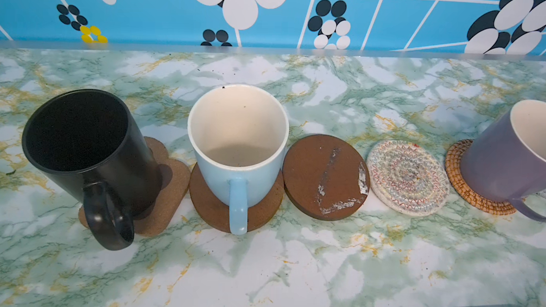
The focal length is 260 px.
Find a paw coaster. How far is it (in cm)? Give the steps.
Location: (170, 188)
Opposite edges: (157, 235), (168, 152)
Apparent size = sqrt((168 - 157)**2 + (235 - 152)**2) = 84 px
True size ~ 9.8 cm
Distance = focal length * true size / apparent size = 260 * 9.8 / 84 = 30.3 cm
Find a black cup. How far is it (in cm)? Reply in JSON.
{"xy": [86, 151], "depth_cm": 26.8}
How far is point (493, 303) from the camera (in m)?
0.285
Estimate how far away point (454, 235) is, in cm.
31.6
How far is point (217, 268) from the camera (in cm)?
27.6
